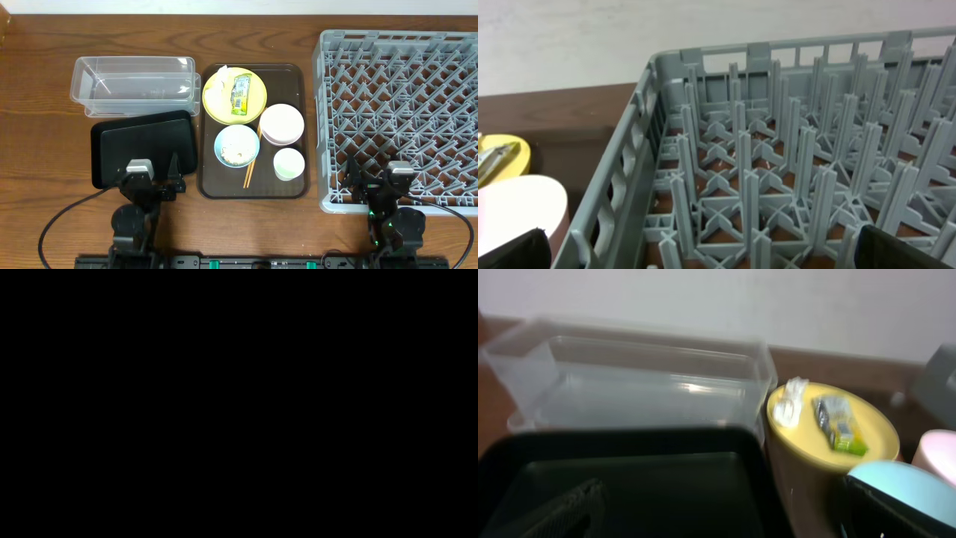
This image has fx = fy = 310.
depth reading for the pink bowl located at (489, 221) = 0.281 m.
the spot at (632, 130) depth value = 0.310 m.
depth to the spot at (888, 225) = 0.245 m.
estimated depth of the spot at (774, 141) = 0.388 m.
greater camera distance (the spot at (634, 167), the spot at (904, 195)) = The spot at (634, 167).
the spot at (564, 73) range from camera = 0.584 m.
